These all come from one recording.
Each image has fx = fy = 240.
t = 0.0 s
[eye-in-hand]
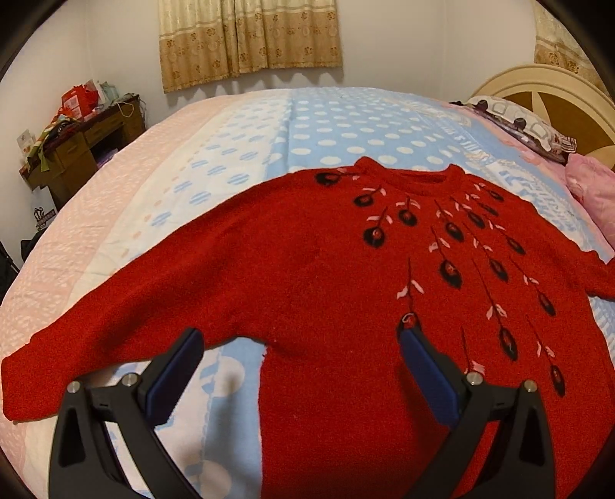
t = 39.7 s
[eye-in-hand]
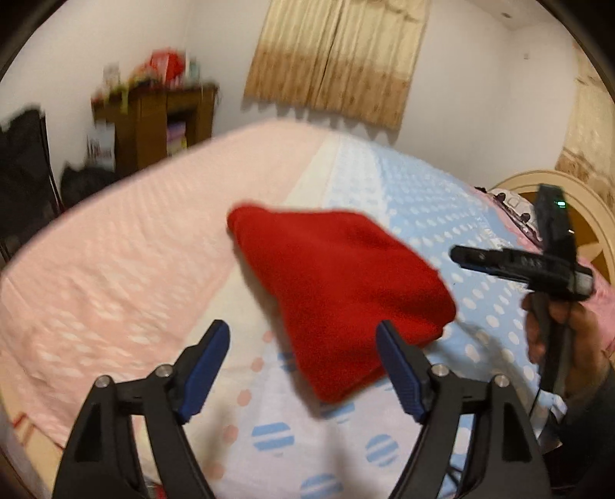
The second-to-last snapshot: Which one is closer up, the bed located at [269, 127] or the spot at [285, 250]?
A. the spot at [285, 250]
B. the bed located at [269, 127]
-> A. the spot at [285, 250]
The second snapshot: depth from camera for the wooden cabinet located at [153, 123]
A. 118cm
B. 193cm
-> A. 118cm
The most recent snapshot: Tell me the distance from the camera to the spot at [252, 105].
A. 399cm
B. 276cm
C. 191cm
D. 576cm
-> C. 191cm
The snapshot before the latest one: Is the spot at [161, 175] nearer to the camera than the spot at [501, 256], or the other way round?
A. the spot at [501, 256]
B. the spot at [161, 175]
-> A. the spot at [501, 256]
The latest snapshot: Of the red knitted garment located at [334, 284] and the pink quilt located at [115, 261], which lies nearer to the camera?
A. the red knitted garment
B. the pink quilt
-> A. the red knitted garment
